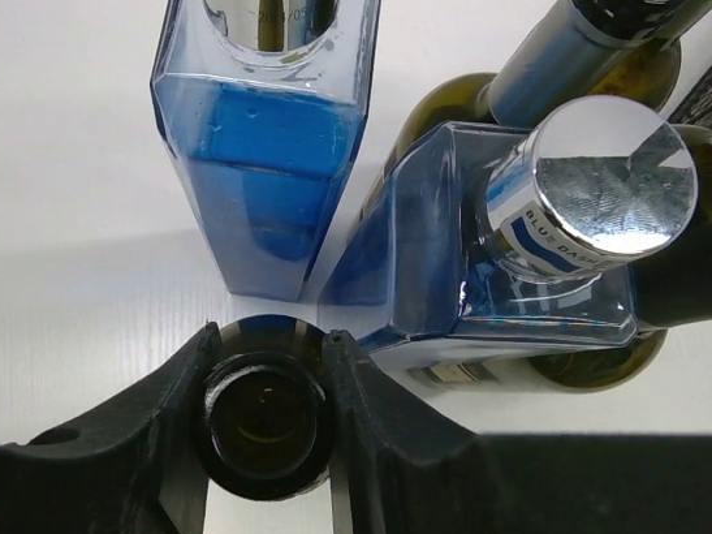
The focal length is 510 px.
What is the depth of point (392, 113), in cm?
44.3
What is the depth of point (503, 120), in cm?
19.0
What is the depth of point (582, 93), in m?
0.169
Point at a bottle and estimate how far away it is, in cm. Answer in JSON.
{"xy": [264, 63], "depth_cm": 12.5}
